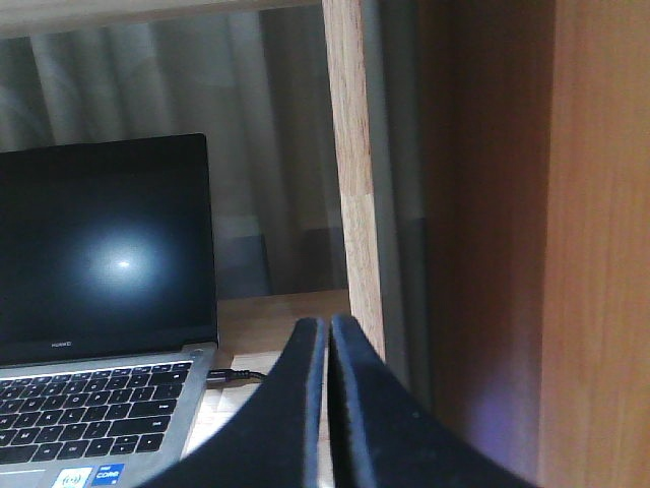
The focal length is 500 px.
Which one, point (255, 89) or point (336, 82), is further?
point (255, 89)

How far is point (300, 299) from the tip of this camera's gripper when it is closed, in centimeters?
46.1

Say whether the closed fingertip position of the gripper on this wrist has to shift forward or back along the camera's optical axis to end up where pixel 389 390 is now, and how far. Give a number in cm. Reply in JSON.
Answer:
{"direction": "back", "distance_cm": 3.8}

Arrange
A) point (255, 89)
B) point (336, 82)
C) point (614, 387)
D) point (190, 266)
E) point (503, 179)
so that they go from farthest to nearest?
point (255, 89) > point (190, 266) > point (503, 179) > point (614, 387) > point (336, 82)

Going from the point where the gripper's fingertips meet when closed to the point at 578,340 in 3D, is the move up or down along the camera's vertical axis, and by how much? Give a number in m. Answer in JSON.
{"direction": "down", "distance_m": 0.040}

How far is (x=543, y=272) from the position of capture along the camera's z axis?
36.0cm

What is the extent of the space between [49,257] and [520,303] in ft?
1.50

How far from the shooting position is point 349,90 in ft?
0.89

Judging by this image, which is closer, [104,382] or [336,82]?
[336,82]

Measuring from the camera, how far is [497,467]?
0.06 metres

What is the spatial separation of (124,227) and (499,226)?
36.9 cm

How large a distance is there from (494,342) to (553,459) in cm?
12.8

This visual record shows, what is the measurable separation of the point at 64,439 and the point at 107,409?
3.7 cm

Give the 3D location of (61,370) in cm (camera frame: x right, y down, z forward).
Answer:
(-24.7, 12.9, 47.4)

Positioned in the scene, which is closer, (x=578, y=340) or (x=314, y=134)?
(x=578, y=340)

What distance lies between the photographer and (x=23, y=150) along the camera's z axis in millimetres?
527

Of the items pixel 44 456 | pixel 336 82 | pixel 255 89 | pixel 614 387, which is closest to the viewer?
pixel 336 82

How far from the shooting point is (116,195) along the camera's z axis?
52.1 centimetres

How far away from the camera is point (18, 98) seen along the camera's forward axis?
623mm

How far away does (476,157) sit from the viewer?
499 millimetres

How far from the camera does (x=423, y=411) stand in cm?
7.7

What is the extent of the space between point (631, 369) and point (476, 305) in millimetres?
244

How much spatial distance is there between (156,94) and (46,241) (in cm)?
22.3

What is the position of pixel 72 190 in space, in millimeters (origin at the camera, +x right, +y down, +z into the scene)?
(-262, -44, 523)

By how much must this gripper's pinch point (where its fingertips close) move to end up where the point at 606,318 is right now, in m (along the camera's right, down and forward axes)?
(0.172, 0.022, 0.188)

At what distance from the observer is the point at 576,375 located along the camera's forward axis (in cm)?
34.0

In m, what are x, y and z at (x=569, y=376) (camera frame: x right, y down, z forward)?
(0.168, 0.099, 0.347)
